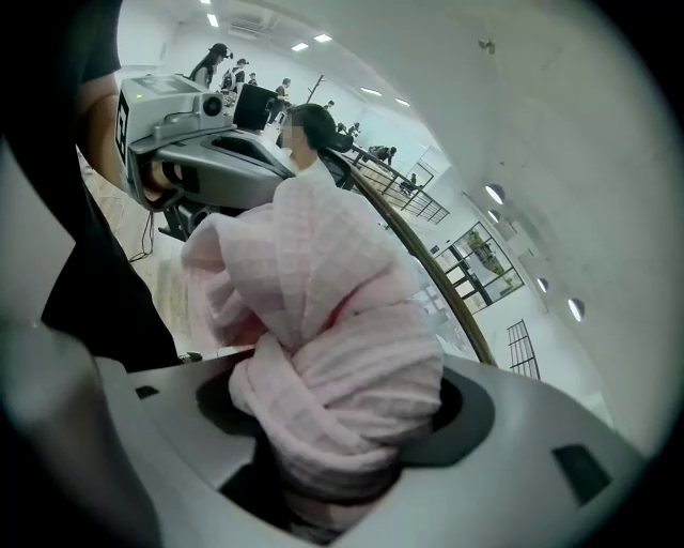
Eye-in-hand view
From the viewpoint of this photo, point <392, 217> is 34.1 in away.
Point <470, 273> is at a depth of 258.8 in.
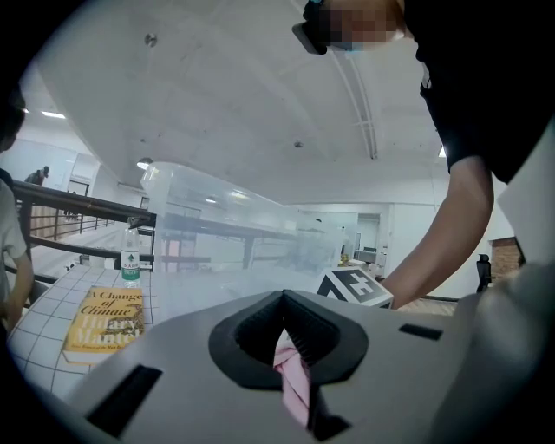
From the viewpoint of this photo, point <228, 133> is 124.9 in away.
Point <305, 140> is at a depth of 125.9 in.
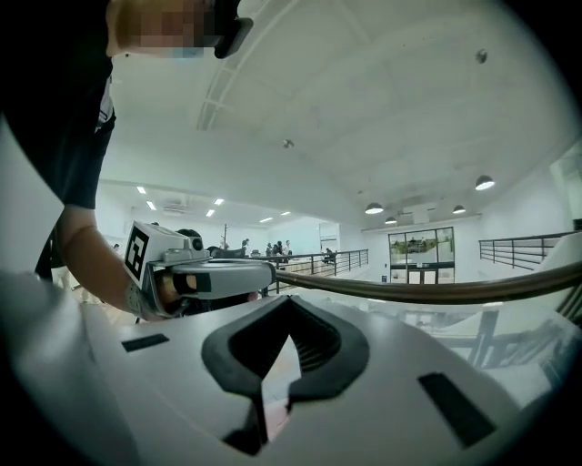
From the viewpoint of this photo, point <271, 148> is 120.1 in away.
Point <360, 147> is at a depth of 116.3 in.
